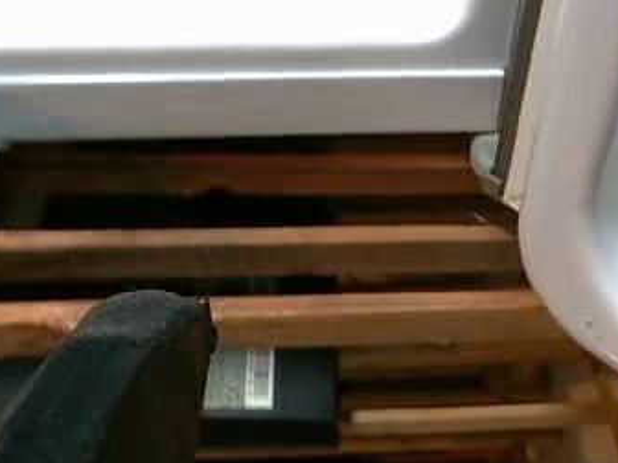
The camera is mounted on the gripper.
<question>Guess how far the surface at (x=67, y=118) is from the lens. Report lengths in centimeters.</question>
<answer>Depth: 23.2 cm.</answer>
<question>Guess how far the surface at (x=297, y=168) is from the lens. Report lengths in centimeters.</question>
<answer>Depth: 24.3 cm.</answer>
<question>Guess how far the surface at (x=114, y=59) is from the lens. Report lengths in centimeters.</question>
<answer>Depth: 22.2 cm.</answer>
